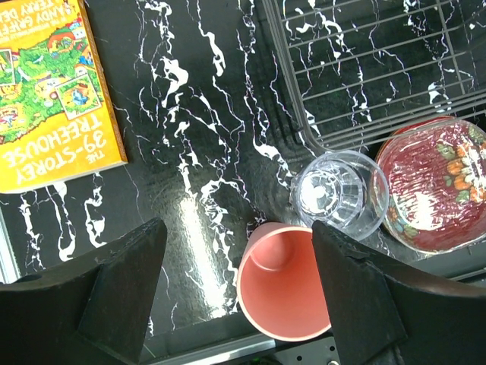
Of the cup near (279, 288) and the book near (59, 133), the object located closer to the end-effector's fingertips is the cup.
compared to the book near (59, 133), the rack near (373, 68) is more to the right in this shot.
Along the image's vertical axis, the cup near (279, 288) is displaced from the rack near (373, 68) in this direction: down.
